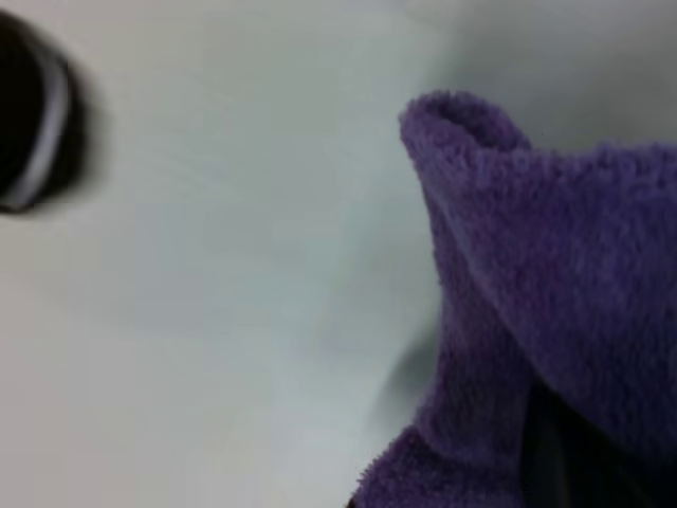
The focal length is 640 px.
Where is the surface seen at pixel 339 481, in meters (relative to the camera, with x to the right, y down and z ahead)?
(0.002, 0.065, 0.189)

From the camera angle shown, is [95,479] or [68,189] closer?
[68,189]

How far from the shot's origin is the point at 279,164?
0.17 metres

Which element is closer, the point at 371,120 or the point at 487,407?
the point at 487,407

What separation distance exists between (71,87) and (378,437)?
0.415 ft

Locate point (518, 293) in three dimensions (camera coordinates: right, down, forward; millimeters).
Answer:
(32, 6, 110)

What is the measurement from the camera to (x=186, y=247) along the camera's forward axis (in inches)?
7.00

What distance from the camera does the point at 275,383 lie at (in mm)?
185

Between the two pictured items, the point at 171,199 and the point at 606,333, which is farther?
the point at 171,199

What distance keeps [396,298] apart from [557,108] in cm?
6.2

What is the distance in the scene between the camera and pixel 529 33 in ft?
0.49

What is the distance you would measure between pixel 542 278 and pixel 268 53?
0.297 feet

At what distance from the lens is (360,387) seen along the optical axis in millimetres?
180

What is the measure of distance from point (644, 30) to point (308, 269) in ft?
0.32

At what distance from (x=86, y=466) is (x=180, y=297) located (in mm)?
67

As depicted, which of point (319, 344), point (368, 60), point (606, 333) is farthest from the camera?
point (319, 344)

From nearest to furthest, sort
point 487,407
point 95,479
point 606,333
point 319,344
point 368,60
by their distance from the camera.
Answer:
point 606,333
point 487,407
point 368,60
point 319,344
point 95,479

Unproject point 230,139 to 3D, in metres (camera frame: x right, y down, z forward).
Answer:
(-0.027, -0.031, 0.167)

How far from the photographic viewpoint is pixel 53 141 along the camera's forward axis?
0.17 metres

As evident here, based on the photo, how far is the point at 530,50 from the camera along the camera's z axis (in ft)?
0.49

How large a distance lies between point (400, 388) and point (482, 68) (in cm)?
8.7

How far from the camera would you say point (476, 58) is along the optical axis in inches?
5.99

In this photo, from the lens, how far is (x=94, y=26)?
0.540ft
